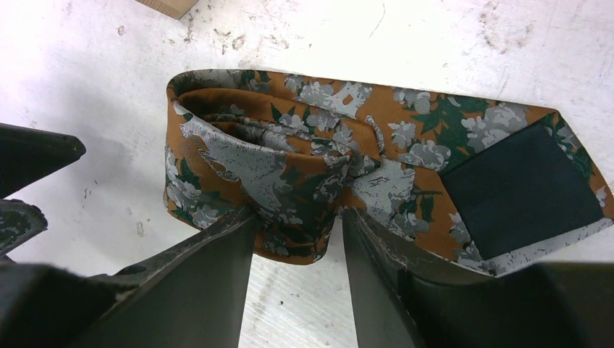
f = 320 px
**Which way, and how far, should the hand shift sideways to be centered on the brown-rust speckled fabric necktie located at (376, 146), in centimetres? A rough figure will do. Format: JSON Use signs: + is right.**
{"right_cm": 4}

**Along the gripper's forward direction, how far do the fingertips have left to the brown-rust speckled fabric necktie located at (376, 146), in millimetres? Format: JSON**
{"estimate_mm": 30}

